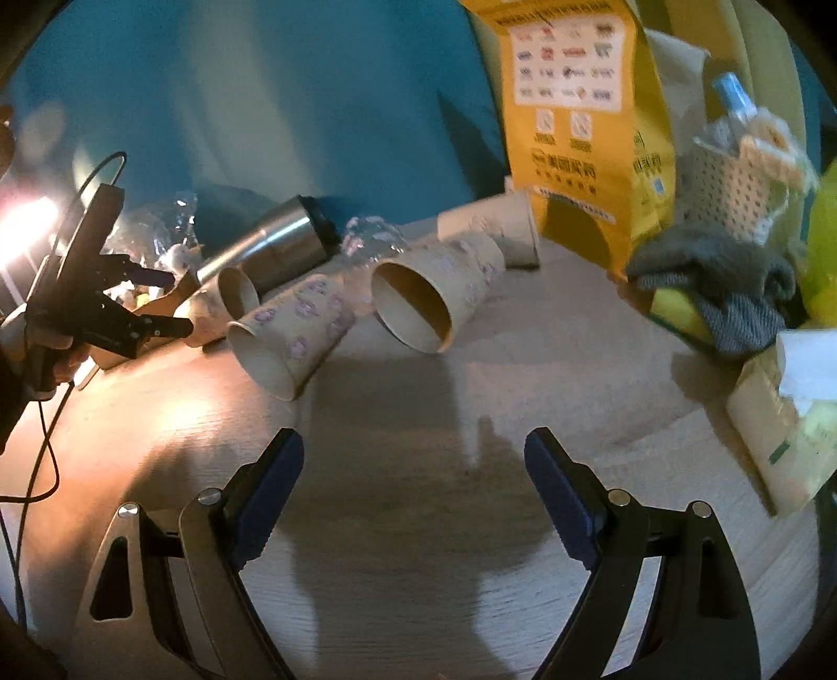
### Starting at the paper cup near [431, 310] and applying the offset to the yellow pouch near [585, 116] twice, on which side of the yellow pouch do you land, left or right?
Right.

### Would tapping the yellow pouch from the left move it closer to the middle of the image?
No.

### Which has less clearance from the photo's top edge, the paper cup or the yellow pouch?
The yellow pouch.

